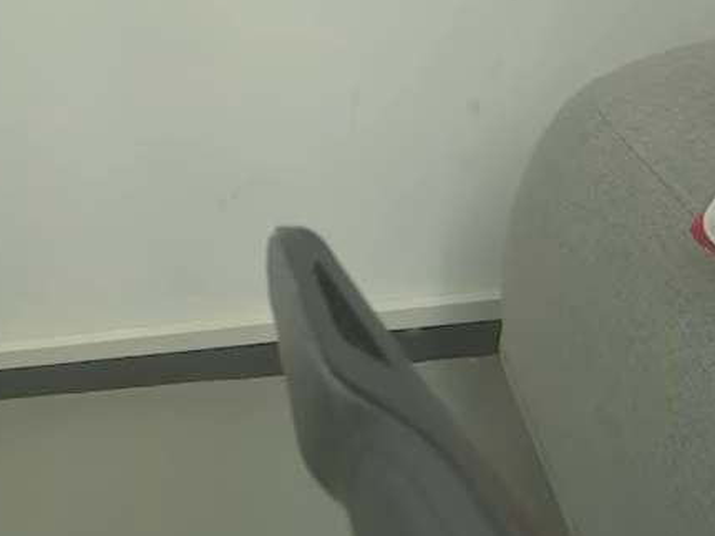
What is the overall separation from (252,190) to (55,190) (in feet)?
0.555

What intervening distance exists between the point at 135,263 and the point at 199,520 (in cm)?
22.0

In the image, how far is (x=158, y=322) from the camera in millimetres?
759

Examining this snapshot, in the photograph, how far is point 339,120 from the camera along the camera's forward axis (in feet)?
2.176

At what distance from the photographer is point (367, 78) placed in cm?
64.6

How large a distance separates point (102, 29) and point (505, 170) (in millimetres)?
343

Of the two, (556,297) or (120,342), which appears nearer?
(556,297)

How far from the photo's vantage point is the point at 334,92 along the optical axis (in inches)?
25.53

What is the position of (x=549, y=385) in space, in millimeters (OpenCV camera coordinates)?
(109, 68, 547)

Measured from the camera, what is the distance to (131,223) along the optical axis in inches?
27.27

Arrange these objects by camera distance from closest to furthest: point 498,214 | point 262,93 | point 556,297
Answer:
point 556,297, point 262,93, point 498,214

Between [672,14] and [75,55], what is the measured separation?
44.2 centimetres

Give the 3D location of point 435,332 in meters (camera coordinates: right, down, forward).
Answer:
(0.065, 0.056, 0.794)

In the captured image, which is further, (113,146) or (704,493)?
(113,146)

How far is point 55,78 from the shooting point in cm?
60.4

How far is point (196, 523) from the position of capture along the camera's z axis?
0.675 m

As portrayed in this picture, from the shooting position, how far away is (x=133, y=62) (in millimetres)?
607

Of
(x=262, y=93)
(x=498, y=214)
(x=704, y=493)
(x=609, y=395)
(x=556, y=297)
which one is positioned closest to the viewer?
(x=704, y=493)

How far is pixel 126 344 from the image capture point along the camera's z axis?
763mm

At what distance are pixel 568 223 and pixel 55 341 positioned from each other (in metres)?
0.478

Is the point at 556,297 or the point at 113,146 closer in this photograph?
the point at 556,297

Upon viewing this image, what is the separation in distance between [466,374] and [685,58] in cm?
36.0

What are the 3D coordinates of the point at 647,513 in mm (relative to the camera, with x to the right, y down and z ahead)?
(124, 108, 426)
